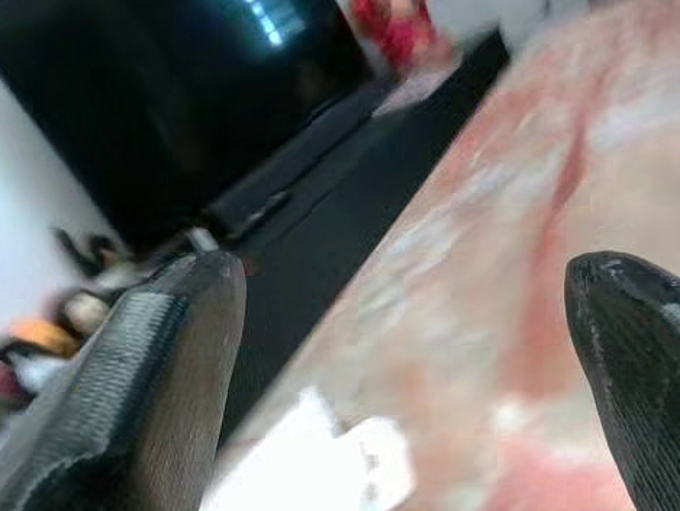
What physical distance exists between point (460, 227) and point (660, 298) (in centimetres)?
34.9

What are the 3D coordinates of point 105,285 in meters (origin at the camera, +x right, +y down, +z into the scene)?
(-0.499, 0.062, 1.286)

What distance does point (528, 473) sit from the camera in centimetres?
21.8

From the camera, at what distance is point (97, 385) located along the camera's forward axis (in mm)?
62

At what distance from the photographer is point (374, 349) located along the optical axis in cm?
34.7

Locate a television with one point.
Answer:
[171, 68]

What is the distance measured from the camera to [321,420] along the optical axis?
31.6cm

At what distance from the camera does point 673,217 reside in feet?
0.978

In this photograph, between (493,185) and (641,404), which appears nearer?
(641,404)

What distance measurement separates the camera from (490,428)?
0.246 meters

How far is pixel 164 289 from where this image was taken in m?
0.077

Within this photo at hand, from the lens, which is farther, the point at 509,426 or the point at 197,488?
the point at 509,426

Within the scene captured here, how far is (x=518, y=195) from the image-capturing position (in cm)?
41.5

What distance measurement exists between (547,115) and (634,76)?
78mm

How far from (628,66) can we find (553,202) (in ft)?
0.762

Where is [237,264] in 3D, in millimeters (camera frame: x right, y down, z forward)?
(-17, 1, 97)

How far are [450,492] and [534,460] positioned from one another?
3.5 cm

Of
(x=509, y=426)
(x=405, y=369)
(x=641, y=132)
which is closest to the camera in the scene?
(x=509, y=426)
